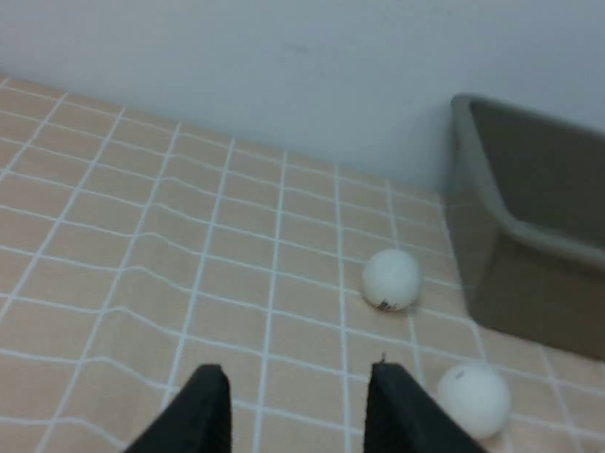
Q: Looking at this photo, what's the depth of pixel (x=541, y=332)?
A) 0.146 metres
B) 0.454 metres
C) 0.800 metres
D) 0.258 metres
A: B
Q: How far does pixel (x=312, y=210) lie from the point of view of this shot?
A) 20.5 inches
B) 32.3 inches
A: A
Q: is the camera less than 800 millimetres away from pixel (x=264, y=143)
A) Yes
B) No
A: A
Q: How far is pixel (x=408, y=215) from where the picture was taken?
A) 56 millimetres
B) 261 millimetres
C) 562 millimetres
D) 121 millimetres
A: C
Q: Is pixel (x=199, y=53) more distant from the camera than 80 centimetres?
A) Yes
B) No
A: B
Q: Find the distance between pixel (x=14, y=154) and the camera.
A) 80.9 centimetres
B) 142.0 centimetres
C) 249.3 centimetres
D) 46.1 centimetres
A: D
